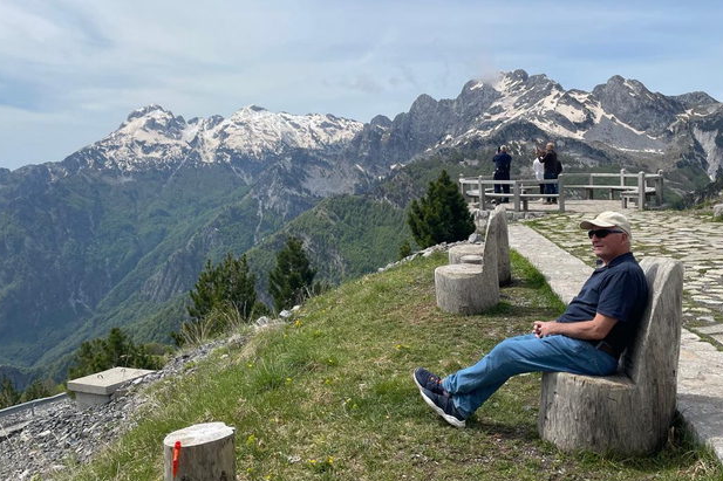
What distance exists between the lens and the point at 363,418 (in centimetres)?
550

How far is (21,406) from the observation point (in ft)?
134

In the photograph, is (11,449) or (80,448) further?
(11,449)

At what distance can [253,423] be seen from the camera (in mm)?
5994

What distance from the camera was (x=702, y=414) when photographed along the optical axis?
4549mm

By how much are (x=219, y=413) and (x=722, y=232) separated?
13.4 metres

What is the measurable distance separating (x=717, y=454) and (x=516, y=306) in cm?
485

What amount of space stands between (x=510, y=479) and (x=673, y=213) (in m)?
18.7

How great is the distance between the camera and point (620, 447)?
4.30m

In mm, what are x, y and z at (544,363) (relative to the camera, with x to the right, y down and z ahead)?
(1462, 983, 4534)

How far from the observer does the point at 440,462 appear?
14.9 feet

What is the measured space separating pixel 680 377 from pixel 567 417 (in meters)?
1.73

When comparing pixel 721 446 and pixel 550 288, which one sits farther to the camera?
pixel 550 288

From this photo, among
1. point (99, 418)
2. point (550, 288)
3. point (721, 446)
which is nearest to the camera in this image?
point (721, 446)

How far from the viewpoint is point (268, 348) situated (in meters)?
9.20

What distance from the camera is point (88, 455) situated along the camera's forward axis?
969 cm

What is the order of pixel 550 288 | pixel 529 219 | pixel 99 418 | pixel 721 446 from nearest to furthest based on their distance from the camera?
pixel 721 446
pixel 550 288
pixel 99 418
pixel 529 219

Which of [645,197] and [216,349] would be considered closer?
[216,349]

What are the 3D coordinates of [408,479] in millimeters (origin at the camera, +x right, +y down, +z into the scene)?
(357, 1808, 4354)

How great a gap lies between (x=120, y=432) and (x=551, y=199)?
20048mm

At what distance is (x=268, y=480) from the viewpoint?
4827 mm

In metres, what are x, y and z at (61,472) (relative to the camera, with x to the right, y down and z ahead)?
(-4.26, 3.30, 8.36)

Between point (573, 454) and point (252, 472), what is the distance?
8.82ft
